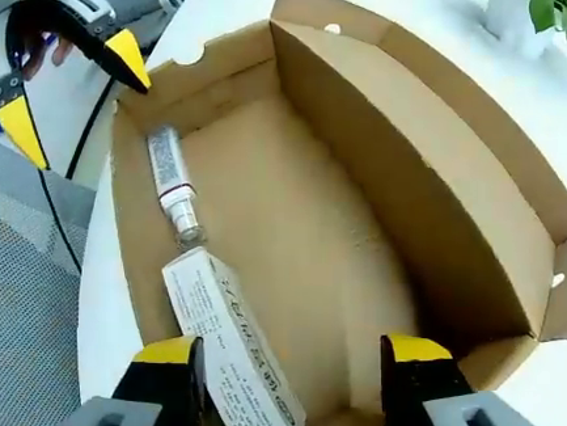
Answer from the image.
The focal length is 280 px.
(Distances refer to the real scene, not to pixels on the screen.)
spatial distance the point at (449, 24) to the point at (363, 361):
52.0 cm.
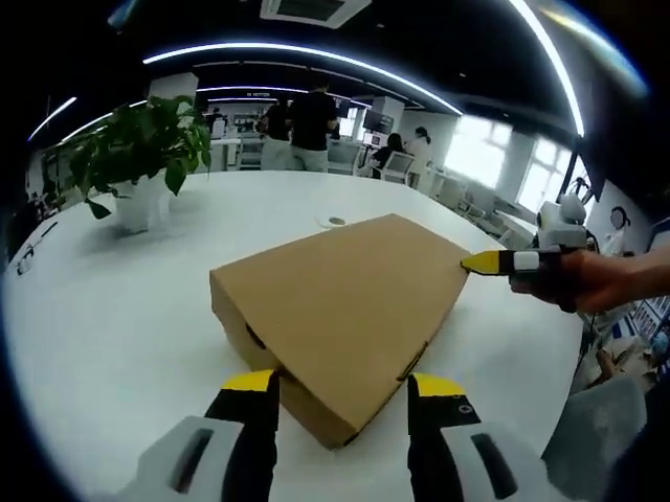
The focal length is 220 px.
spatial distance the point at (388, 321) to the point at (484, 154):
520.3 cm.
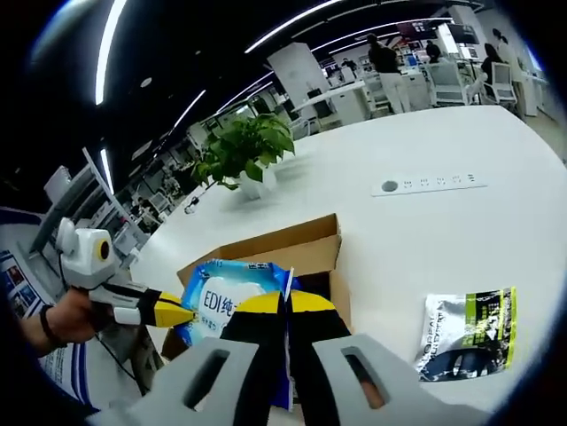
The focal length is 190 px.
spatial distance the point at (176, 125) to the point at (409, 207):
646.9 cm.
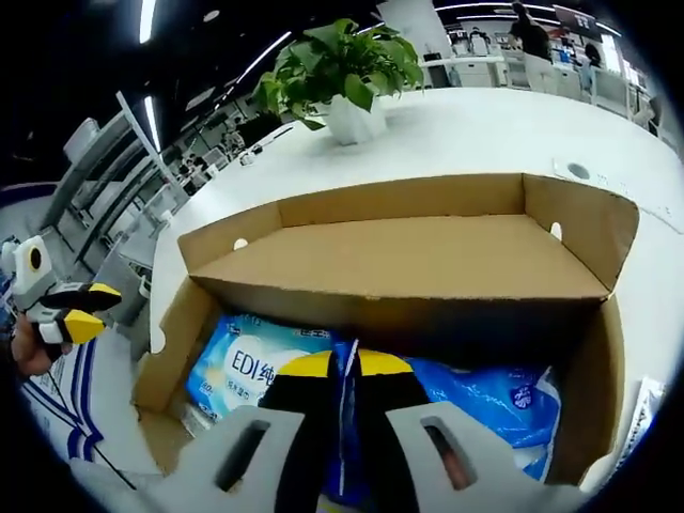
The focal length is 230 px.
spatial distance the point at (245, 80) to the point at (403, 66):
612.6 cm.
